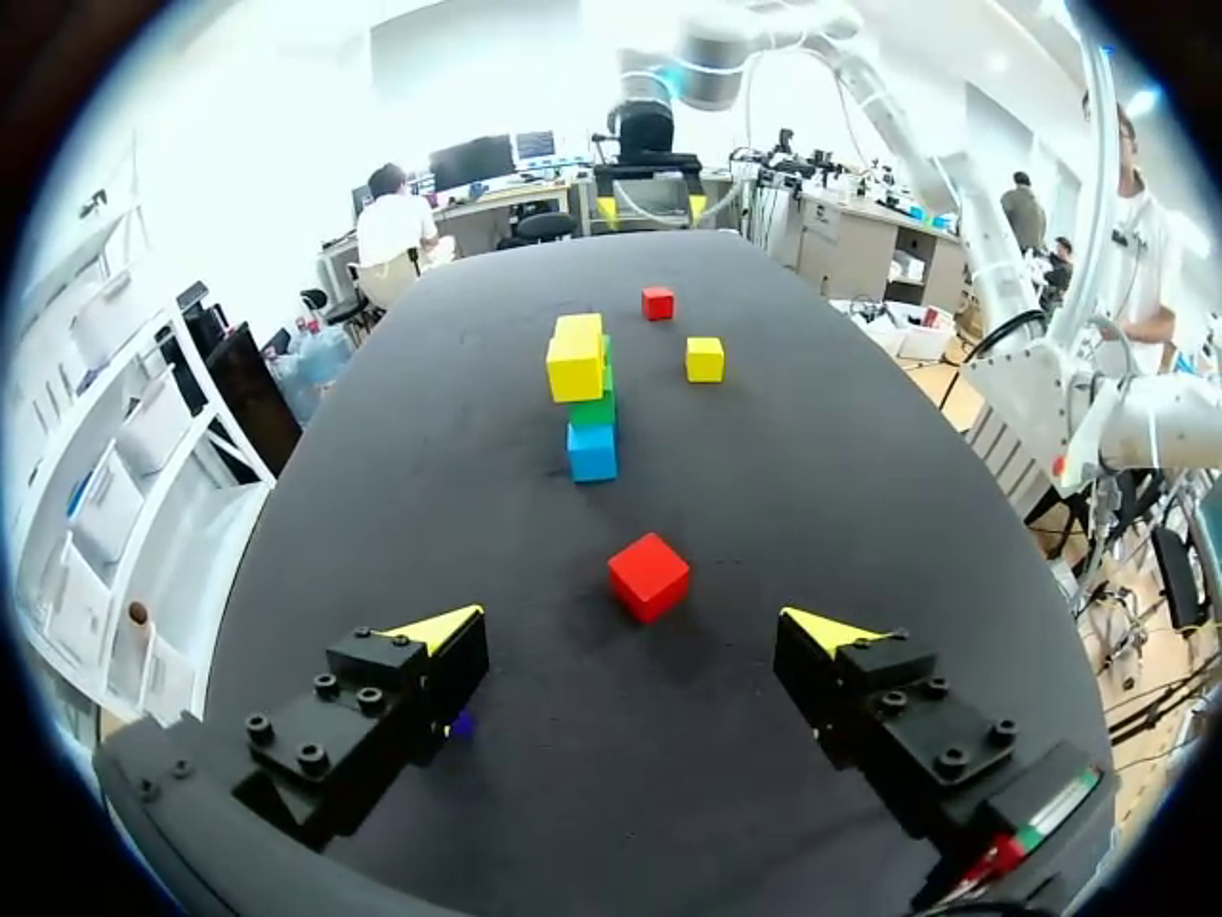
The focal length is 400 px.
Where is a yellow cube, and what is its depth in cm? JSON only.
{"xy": [575, 358], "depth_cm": 22.4}
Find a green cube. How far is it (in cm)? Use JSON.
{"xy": [583, 411], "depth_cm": 26.3}
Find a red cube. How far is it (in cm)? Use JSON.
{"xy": [652, 577], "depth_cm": 19.2}
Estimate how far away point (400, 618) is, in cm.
20.3
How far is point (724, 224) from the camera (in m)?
2.566
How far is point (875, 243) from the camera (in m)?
1.561
